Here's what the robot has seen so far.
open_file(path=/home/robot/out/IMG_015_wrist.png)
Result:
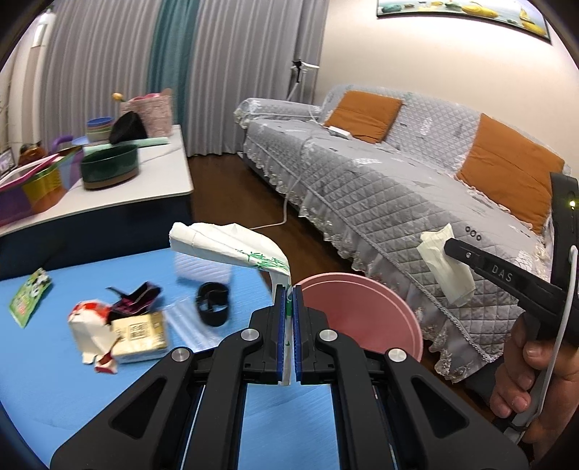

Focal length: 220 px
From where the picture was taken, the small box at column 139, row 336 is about 7.4 inches away.
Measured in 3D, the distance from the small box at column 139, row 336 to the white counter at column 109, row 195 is 10.2 inches.
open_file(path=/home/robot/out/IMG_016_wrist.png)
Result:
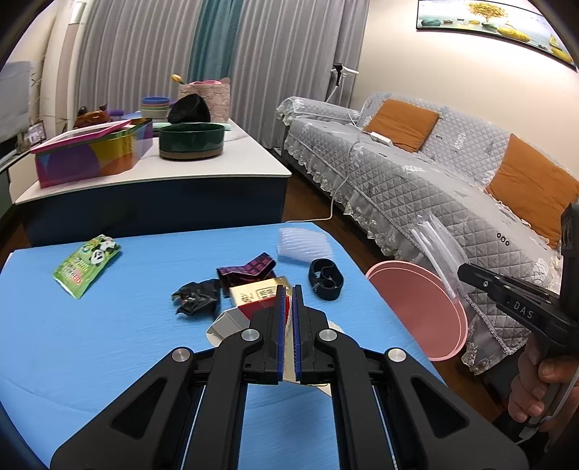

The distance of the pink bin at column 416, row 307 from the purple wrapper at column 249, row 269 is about 16.6 inches.
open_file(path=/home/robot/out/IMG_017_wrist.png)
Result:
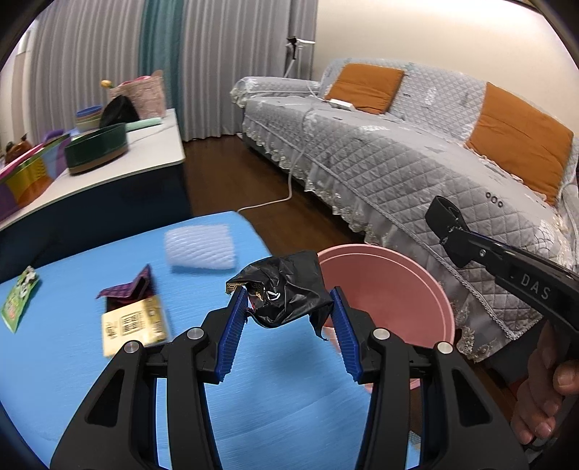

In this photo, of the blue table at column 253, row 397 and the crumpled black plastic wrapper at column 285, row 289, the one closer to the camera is the crumpled black plastic wrapper.
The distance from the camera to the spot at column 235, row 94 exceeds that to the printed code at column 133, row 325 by 50.8 inches.
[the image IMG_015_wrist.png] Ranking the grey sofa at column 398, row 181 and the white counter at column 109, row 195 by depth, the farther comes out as the grey sofa.
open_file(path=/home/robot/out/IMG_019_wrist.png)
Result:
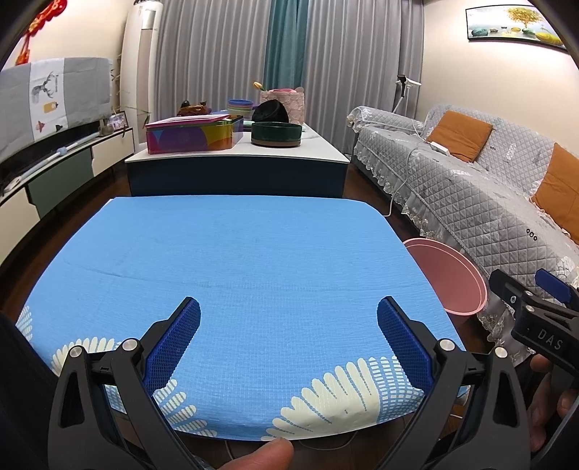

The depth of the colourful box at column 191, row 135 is 18.9 inches.
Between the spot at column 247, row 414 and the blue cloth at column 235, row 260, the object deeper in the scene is the blue cloth at column 235, row 260.
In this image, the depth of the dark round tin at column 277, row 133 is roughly 21.4 inches.
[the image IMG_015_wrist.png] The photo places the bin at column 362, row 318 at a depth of 17.3 inches.
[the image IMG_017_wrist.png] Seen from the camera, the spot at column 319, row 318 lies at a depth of 4.6 inches.
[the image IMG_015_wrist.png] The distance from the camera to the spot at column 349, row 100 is 54.4 inches.
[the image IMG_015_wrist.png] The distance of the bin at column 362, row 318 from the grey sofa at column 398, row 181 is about 15.7 inches.
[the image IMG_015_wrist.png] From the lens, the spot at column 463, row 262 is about 6.7 inches away.
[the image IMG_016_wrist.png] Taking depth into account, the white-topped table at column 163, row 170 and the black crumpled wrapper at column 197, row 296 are 9.3 inches apart.
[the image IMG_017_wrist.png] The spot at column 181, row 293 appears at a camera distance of 8.9 inches.
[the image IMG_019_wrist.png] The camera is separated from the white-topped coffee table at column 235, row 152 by 19.7 inches.
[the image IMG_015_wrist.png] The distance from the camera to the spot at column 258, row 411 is 6.8 inches.
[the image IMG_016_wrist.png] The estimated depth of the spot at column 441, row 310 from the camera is 16.0 inches.
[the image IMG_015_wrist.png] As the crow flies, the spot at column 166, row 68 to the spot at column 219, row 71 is 20.3 inches.
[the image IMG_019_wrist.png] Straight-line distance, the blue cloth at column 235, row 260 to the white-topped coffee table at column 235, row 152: 11.5 inches.
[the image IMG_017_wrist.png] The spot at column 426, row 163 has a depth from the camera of 18.3 inches.
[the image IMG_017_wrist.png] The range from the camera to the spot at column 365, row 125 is 25.1 inches.
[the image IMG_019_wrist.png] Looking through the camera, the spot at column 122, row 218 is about 16.0 inches away.
